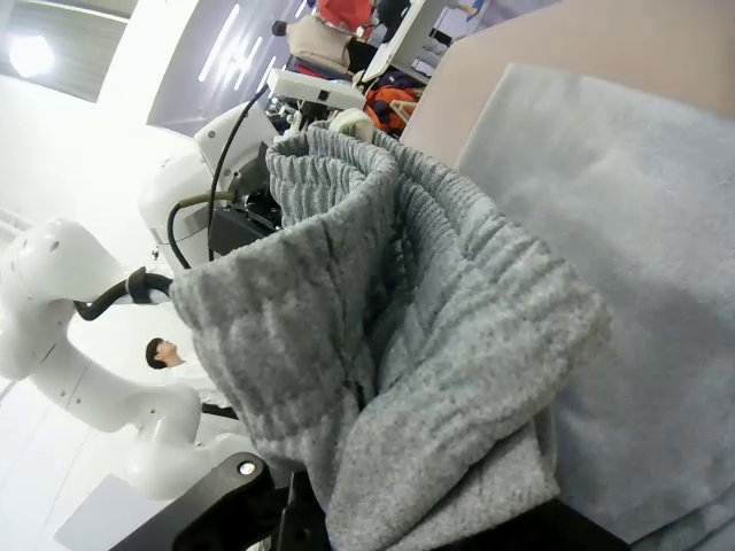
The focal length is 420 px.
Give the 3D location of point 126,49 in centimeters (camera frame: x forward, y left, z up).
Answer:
(306.3, 232.2, 228.4)

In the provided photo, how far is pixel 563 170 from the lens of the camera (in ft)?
0.80

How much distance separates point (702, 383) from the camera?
4.50 inches

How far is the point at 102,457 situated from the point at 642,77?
3532 mm

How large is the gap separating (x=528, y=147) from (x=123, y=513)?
1162 millimetres

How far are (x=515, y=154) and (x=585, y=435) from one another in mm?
228

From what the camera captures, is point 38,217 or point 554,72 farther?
point 38,217

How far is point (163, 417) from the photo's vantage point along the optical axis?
649 mm

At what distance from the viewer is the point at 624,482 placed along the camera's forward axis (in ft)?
0.42

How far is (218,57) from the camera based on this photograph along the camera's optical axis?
4490 mm

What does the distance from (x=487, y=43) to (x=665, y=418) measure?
49.3 cm

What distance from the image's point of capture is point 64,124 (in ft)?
10.10

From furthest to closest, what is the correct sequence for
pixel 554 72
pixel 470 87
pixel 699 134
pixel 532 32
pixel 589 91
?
pixel 470 87 → pixel 532 32 → pixel 554 72 → pixel 589 91 → pixel 699 134

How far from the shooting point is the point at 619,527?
121 mm

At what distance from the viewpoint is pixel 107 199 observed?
3.41 m

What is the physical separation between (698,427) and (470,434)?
0.11 meters

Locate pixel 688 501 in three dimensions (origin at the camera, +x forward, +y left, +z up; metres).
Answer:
(0.099, -0.112, -0.075)

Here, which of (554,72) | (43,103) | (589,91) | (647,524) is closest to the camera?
(647,524)

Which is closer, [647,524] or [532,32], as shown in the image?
[647,524]

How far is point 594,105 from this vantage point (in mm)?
229

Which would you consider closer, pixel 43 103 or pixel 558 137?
pixel 558 137

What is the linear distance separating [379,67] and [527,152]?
143.4cm

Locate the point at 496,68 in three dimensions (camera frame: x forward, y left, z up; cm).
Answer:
(40.3, -14.3, 24.3)
